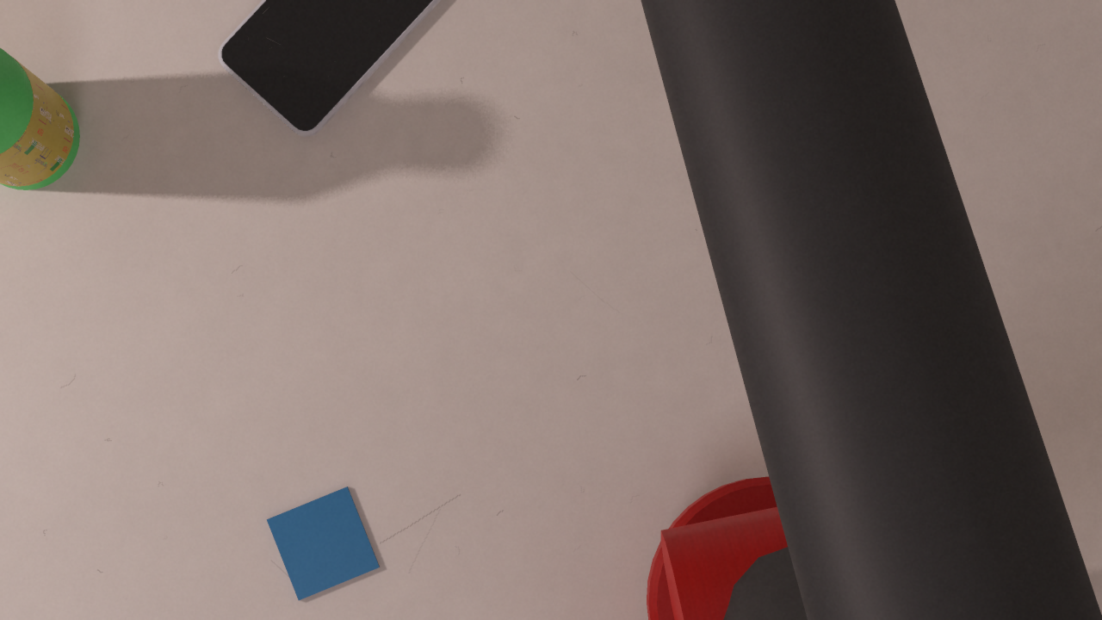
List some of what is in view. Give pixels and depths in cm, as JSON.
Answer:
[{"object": "tile", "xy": [323, 543], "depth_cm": 111.8}]

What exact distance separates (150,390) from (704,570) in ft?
1.084

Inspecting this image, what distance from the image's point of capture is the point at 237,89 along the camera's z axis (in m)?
1.142

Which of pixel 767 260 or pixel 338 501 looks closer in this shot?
pixel 767 260

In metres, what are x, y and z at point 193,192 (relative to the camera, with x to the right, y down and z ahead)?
(-0.191, -0.063, 1.137)

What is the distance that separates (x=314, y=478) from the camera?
1124 mm

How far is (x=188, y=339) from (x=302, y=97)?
0.142 meters

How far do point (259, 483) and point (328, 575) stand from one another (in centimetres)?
6.1

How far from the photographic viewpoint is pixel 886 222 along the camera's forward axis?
57.4 centimetres

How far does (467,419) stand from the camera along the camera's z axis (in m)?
1.126

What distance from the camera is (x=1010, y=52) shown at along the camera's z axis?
3.750ft

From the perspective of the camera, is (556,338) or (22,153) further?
(556,338)

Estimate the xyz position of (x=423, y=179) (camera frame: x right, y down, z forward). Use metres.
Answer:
(-0.068, -0.070, 1.137)

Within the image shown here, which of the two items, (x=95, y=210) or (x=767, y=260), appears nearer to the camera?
(x=767, y=260)

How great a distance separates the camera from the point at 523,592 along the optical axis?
111.9 cm

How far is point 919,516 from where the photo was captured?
537 mm

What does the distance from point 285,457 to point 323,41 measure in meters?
0.223

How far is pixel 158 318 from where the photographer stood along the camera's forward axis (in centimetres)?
113.1
